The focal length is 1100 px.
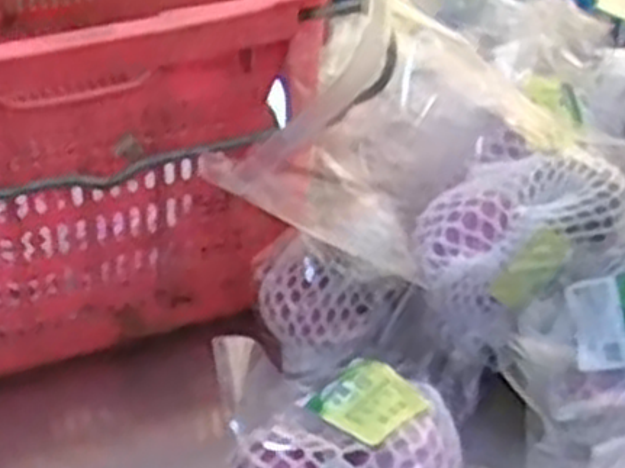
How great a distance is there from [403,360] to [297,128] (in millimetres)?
203

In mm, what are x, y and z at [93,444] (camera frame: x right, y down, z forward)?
(-166, 159, 837)

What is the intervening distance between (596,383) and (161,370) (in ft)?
1.101

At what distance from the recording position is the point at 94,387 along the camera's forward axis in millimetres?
862

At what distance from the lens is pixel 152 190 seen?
800 millimetres

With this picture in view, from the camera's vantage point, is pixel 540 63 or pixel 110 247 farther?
pixel 540 63

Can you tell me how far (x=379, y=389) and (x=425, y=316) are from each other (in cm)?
16.0

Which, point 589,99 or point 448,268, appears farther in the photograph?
point 589,99

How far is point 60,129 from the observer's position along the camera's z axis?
0.729 m

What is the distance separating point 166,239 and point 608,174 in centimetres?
32.5

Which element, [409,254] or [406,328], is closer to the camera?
[409,254]

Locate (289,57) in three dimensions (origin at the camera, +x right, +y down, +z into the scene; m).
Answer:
(-0.016, -0.122, 0.752)

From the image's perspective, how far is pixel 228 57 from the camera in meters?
0.737

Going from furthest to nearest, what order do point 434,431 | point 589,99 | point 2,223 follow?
1. point 589,99
2. point 2,223
3. point 434,431

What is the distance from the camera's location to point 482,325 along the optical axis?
0.813 m

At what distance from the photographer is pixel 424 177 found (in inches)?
35.39

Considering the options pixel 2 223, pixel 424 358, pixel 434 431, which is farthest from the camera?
pixel 424 358

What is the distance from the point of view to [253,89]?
2.521 feet

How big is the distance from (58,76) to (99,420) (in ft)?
0.947

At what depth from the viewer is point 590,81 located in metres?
0.934

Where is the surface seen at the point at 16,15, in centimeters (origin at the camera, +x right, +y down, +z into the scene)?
(-34.5, -25.5, 125.0)

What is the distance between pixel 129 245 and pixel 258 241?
0.104 metres

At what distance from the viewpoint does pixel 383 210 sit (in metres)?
0.791
